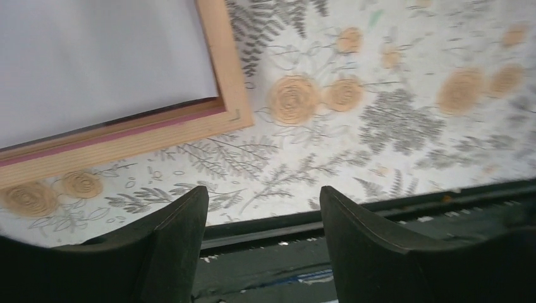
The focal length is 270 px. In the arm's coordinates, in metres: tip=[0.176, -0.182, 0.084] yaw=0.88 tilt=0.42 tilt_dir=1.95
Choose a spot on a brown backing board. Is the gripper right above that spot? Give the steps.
Brown backing board: at (32, 162)
Going straight down, the gripper lands at: (246, 133)
Error right in the image ≈ -0.142 m
Error up in the image ≈ -0.001 m
Image right, in the arm's axes = (cos(yaw), sin(yaw)) = (cos(0.88), sin(0.88)) = (0.637, 0.771)
Image up, in the arm's axes = (-sin(yaw), cos(yaw)) = (-0.771, 0.637)
Move = error right · image right + error up · image up = -0.142 · (0.637, 0.771) + (-0.001) · (-0.771, 0.637) = (-0.090, -0.110) m
New position = tip + move = (0.176, -0.182) + (-0.090, -0.110) = (0.086, -0.292) m
Distance to move = √((-0.090)² + (-0.110)²) = 0.142 m
Lined up (within 0.02 m)? 0.142 ≥ 0.02, so no
